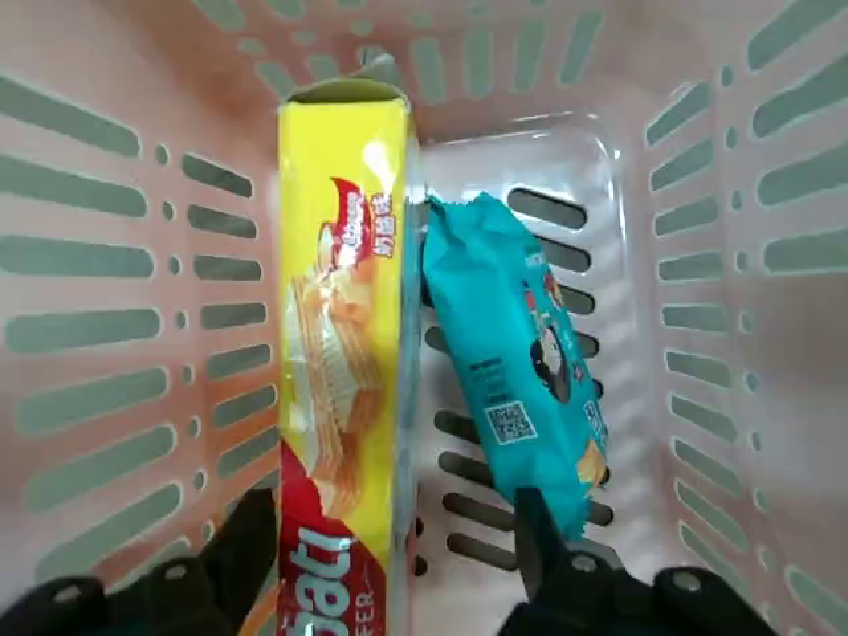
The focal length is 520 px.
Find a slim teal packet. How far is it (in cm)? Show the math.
Pixel: (509, 359)
Edges: (464, 201), (581, 535)
Size in pixels = √((581 - 464)² + (535 - 201)²) = 354 px
Real size ≈ 12.5 cm
Depth = focal length × real size / size in pixels = 520 × 12.5 / 354 = 18.4 cm
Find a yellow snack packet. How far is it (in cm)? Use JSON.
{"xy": [346, 346], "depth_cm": 12.7}
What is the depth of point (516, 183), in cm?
21.5
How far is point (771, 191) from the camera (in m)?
0.125
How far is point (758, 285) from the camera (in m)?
0.134
